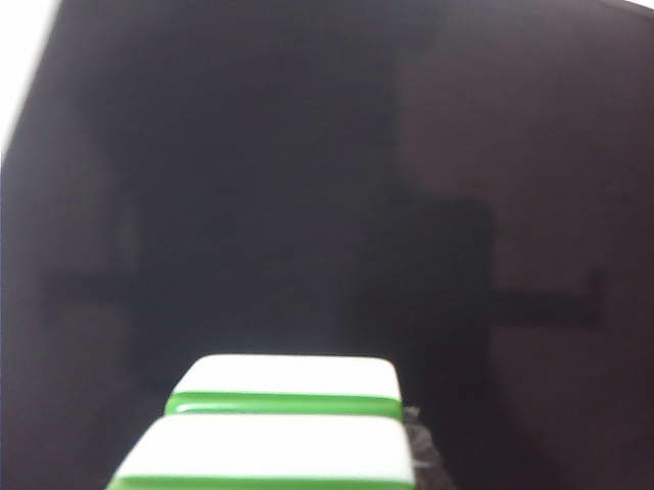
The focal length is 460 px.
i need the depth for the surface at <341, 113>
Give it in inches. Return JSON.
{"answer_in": 6.1}
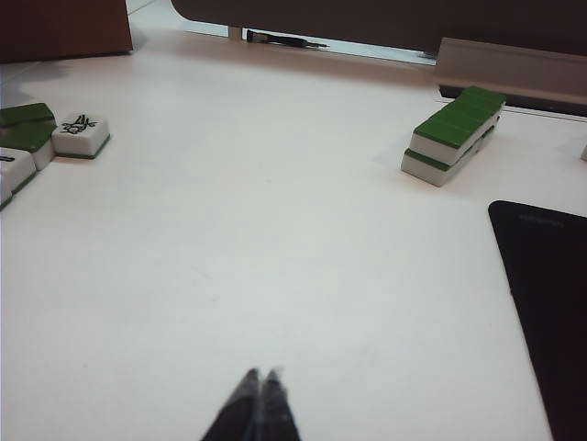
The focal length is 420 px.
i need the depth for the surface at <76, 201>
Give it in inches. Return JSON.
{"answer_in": 12.7}
